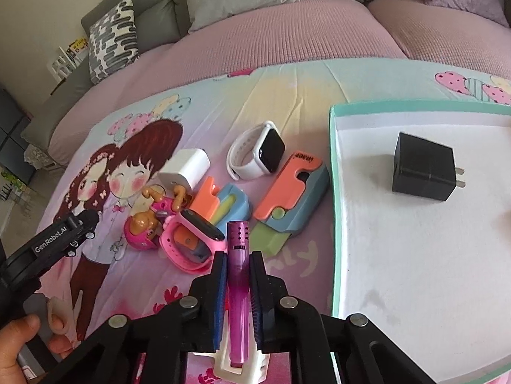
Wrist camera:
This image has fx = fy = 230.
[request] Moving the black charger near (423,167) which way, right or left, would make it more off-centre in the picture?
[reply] Right.
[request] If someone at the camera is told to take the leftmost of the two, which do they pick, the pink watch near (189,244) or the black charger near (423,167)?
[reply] The pink watch.
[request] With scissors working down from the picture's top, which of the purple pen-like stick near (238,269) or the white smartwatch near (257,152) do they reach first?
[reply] The white smartwatch.
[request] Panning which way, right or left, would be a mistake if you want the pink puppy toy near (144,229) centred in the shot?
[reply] Right.
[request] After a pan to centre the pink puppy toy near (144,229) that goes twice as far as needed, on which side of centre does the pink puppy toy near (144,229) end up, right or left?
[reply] Right.
